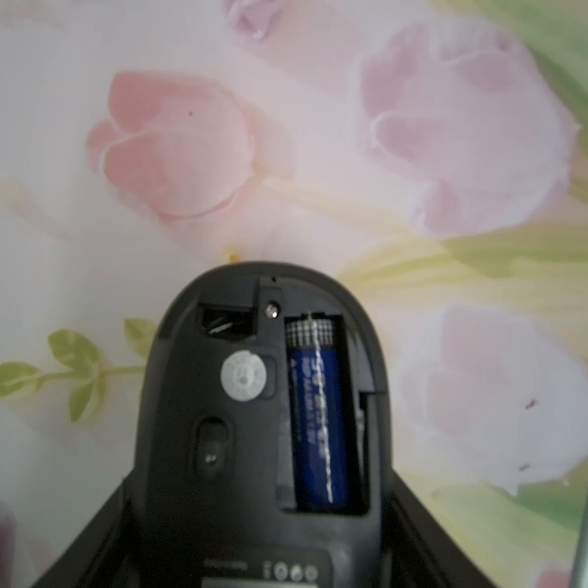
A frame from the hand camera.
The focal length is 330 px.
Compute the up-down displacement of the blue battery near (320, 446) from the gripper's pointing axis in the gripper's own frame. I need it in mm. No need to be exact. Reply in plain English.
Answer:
27 millimetres up in the wrist view.
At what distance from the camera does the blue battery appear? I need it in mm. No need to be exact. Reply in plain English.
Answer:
I'd estimate 71 millimetres.
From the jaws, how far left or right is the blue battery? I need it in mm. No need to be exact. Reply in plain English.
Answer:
About 13 millimetres right.
